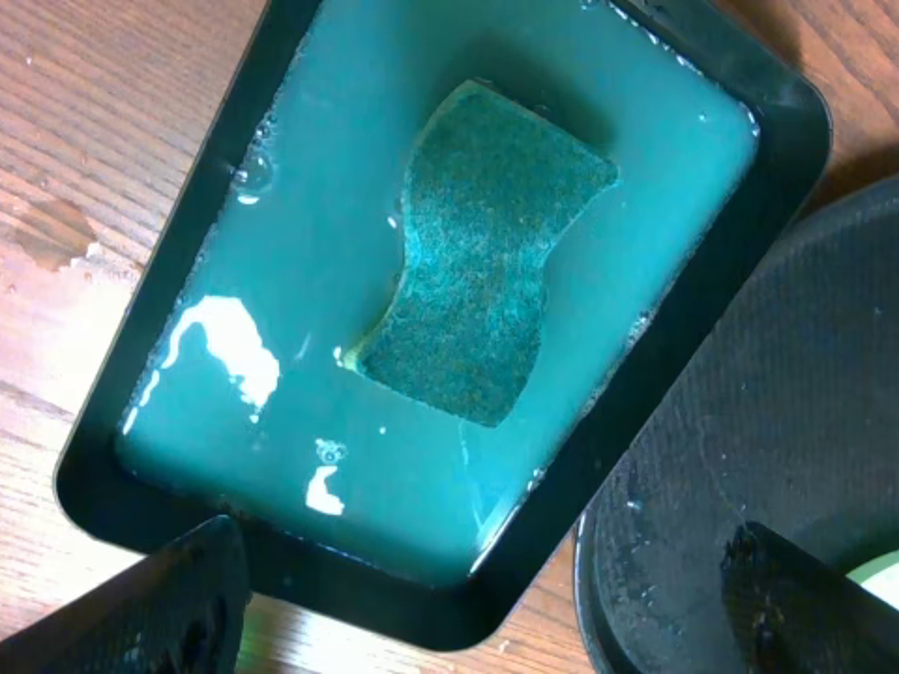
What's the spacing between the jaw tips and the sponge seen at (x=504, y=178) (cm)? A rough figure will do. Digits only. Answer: 15
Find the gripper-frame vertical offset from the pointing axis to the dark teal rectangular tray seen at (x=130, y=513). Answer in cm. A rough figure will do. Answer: down by 10
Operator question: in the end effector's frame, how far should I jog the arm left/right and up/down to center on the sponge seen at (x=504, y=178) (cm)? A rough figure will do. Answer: right by 1, then up by 3
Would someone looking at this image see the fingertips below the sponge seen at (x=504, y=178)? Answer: yes
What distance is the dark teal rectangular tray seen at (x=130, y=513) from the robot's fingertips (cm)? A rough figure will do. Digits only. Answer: 21
